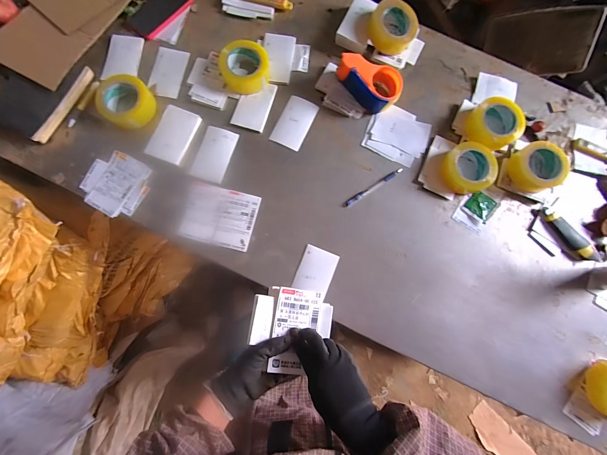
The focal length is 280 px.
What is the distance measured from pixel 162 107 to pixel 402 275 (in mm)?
674

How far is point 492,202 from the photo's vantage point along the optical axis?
641 mm

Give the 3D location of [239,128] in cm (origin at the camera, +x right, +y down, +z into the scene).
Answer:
(-15.0, -23.2, 65.8)

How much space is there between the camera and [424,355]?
1.916ft

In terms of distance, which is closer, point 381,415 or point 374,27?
point 381,415

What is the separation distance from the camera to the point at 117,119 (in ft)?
2.082

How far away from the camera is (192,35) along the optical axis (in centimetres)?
69.4

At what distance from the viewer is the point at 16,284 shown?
613 millimetres

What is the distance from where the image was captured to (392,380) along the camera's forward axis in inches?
47.85

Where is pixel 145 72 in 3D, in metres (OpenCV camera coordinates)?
(-0.380, -0.373, 0.673)

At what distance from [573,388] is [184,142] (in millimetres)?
998

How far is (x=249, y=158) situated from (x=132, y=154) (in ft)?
0.869

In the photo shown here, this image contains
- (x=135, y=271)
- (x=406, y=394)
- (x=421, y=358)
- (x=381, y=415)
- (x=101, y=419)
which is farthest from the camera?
(x=406, y=394)

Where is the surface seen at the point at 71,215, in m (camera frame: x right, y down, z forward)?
(-0.621, -0.031, 0.749)

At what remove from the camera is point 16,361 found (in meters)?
0.762

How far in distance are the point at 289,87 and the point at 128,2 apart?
0.444m

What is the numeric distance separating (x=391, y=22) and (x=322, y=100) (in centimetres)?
25.5

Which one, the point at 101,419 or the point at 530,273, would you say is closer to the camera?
the point at 530,273

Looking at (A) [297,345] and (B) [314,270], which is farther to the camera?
(B) [314,270]

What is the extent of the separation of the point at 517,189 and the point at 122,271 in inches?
44.57

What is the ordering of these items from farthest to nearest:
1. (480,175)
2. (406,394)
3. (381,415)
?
1. (406,394)
2. (480,175)
3. (381,415)

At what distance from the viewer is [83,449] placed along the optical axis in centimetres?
103.2

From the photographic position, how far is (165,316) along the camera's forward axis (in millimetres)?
1221
